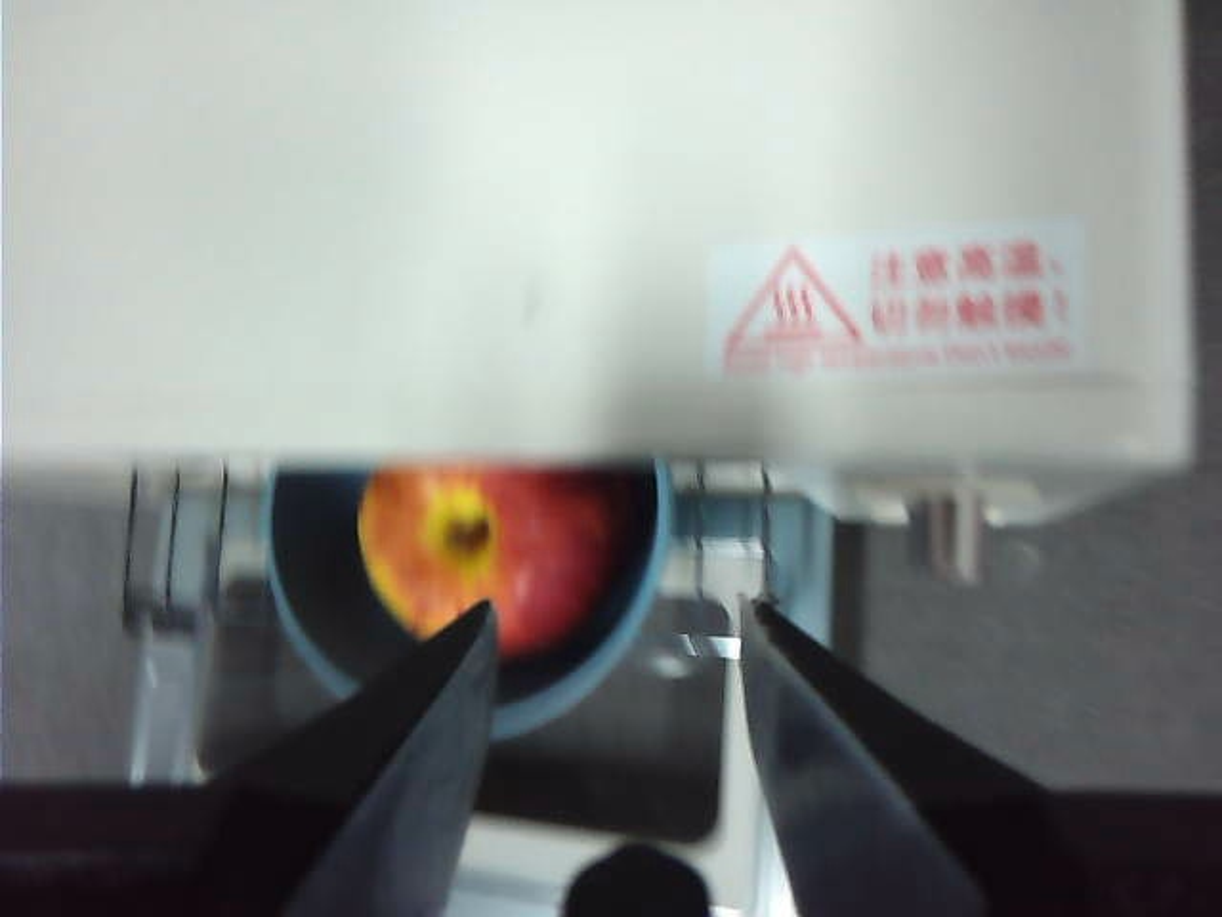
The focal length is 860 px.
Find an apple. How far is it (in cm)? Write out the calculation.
Pixel: (527, 539)
Edges: (363, 557), (617, 567)
Span in pixels = sqrt((617 - 363)^2 + (567 - 557)^2) = 254 px
Real span: about 6.5 cm
Distance = focal length * real span / span in pixels = 860 * 6.5 / 254 = 22.0 cm
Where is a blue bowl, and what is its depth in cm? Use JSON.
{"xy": [337, 621], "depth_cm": 23.4}
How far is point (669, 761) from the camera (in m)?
0.333
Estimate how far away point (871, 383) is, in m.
0.129
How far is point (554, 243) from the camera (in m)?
0.146
